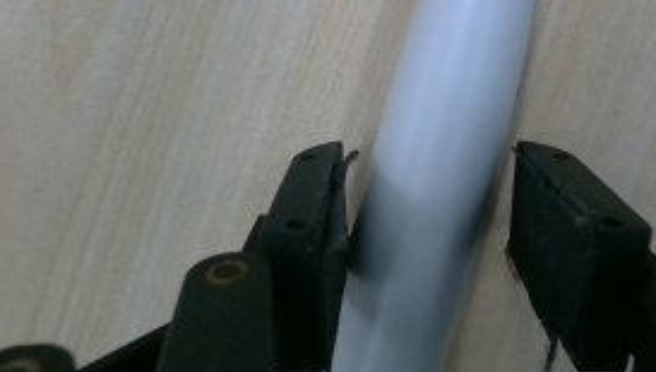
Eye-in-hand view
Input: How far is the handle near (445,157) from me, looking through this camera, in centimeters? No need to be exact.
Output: 9
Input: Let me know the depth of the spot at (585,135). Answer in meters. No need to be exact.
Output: 0.11
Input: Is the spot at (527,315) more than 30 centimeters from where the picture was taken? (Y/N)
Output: N
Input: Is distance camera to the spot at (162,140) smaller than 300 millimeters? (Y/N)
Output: Y
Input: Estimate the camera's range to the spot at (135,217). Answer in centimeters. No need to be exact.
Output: 13
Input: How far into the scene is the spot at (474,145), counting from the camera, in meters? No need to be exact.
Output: 0.10
